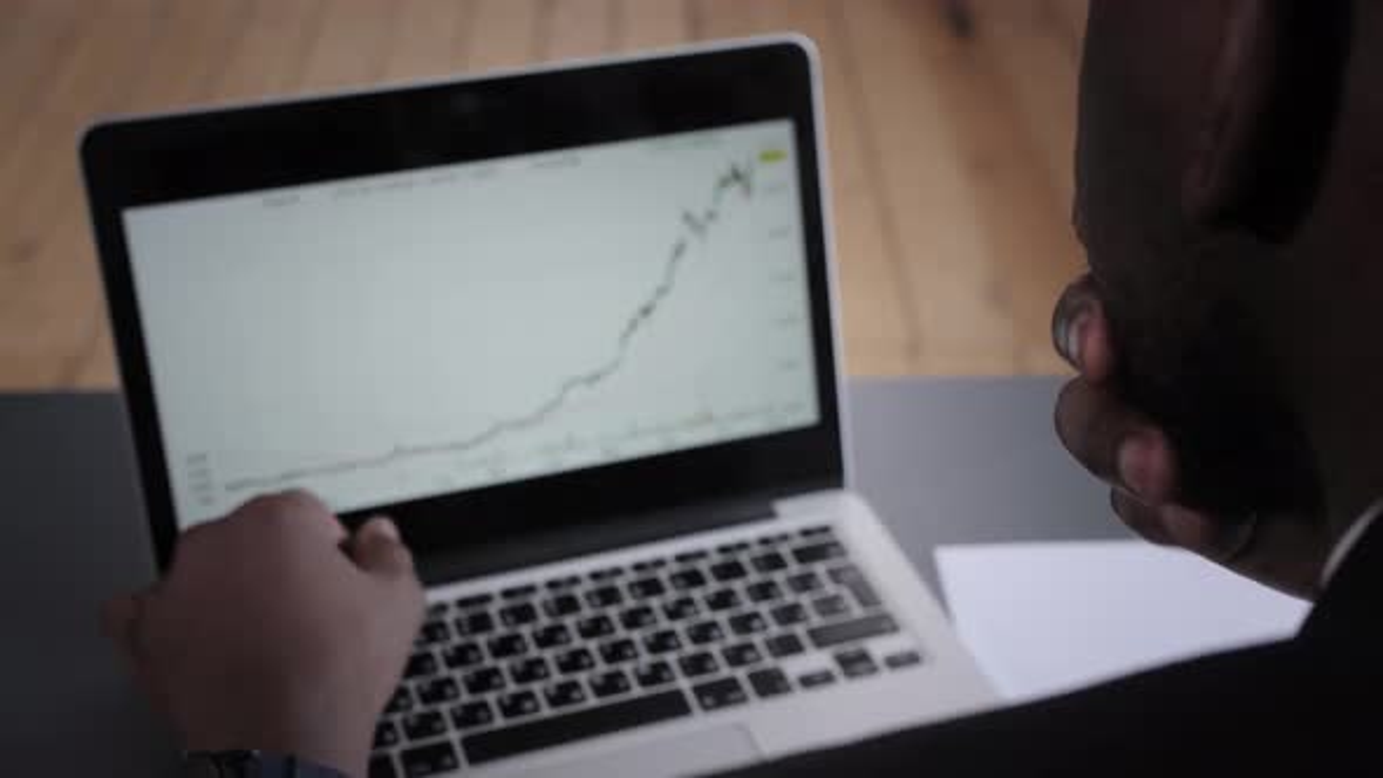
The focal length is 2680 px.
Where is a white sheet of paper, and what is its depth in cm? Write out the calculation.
Location: (1100, 612)
Edge pixels: (950, 608), (1306, 608)
Apparent size = 1306 − 950 = 356 px
Physical size ≈ 15.9 cm
Distance = focal length × physical size ÷ apparent size = 2680 × 15.9 ÷ 356 = 119.7 cm
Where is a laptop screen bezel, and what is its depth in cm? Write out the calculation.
Location: (481, 137)
Edge pixels: (87, 193), (826, 298)
Apparent size = √((826 − 87)² + (298 − 193)²) = 746 px
Physical size ≈ 33.6 cm
Distance = focal length × physical size ÷ apparent size = 2680 × 33.6 ÷ 746 = 120.7 cm
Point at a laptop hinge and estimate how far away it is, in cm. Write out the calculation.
Location: (591, 540)
Edge pixels: (418, 568), (779, 497)
Apparent size = √((779 − 418)² + (568 − 497)²) = 368 px
Physical size ≈ 17.0 cm
Distance = focal length × physical size ÷ apparent size = 2680 × 17.0 ÷ 368 = 123.8 cm
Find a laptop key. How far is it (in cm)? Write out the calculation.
Location: (575, 727)
Edge pixels: (465, 751), (685, 701)
Apparent size = √((685 − 465)² + (751 − 701)²) = 226 px
Physical size ≈ 9.5 cm
Distance = focal length × physical size ÷ apparent size = 2680 × 9.5 ÷ 226 = 112.7 cm
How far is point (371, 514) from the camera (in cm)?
121.3
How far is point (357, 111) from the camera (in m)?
1.19
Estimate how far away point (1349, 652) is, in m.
0.65
